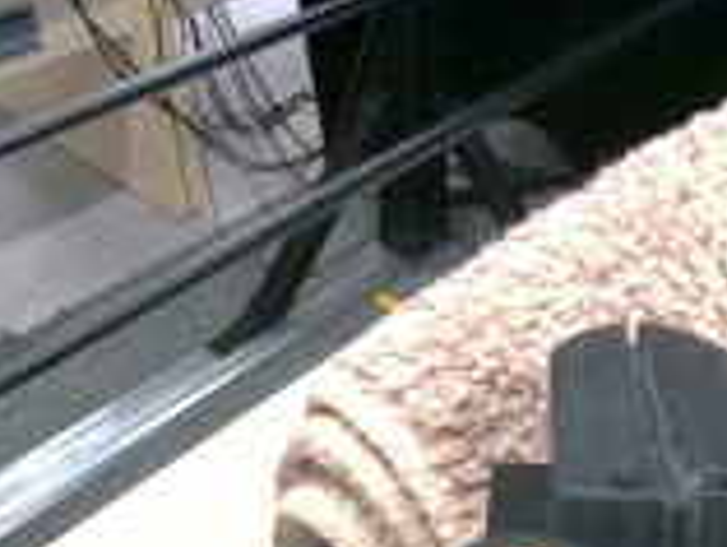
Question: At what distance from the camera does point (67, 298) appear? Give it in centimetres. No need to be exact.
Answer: Point (67, 298) sits about 157 centimetres away.

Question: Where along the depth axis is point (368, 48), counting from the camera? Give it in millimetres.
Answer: 1373 millimetres.

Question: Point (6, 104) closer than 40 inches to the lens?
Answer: No.

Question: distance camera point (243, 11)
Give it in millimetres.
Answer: I'd say 1709 millimetres.

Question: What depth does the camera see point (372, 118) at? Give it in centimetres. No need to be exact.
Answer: Depth: 144 centimetres.

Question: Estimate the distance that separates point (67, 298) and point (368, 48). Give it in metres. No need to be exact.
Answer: It's about 0.59 metres.

